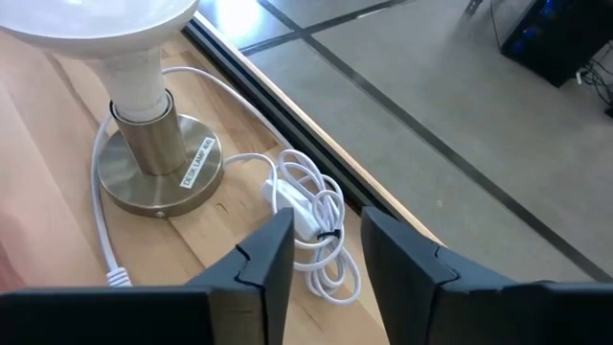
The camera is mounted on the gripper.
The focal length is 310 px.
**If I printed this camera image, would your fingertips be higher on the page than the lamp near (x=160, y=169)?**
No.

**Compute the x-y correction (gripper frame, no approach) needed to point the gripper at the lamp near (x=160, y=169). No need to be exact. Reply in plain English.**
Move the gripper 12 cm left and 3 cm down.

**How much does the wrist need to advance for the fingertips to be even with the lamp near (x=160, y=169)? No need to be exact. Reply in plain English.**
Estimated 13 cm.

